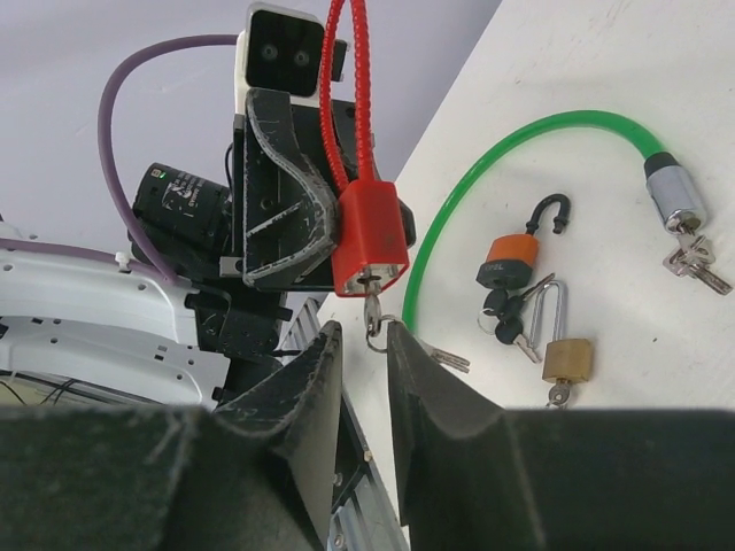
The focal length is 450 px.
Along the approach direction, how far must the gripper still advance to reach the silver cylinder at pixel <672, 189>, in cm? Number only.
12.5
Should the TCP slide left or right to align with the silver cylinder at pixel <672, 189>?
right
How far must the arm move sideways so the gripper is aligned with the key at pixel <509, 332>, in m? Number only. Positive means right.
0.109
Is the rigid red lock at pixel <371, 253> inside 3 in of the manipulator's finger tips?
yes
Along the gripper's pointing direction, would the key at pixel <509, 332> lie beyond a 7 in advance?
no
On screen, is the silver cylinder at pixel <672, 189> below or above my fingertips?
above
